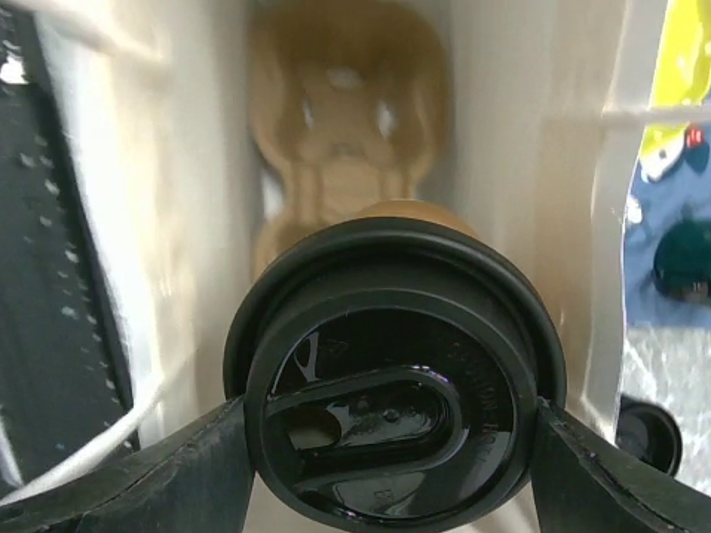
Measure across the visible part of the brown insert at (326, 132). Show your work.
Physical span ≈ 12.2 cm
Opposite edges: (254, 135), (447, 129)
Apparent span = √((447 - 254)² + (135 - 129)²) = 193 px
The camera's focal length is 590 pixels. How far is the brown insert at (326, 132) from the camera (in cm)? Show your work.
Distance = focal length × physical span / apparent span = 590 × 12.2 / 193 = 37.3 cm
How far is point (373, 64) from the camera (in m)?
0.37
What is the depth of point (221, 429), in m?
0.12
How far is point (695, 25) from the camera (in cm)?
49.7
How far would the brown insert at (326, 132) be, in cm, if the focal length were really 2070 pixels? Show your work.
Distance = focal length × physical span / apparent span = 2070 × 12.2 / 193 = 130.8 cm
